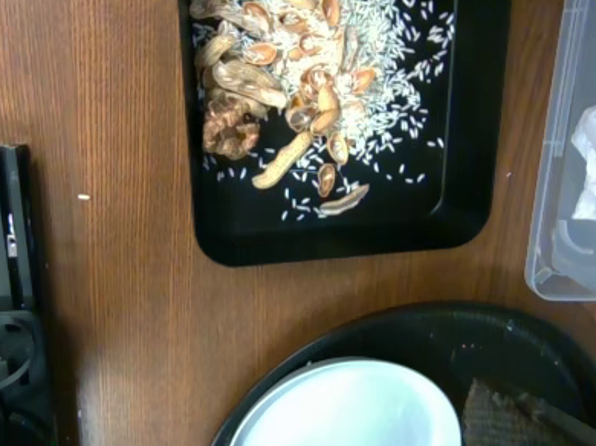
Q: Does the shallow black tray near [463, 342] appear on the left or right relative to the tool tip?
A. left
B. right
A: B
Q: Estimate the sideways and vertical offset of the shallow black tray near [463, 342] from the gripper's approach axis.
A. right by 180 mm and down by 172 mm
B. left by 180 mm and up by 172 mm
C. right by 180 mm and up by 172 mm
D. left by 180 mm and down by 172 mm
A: A
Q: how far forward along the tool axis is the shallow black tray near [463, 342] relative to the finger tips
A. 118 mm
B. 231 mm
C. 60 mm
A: B
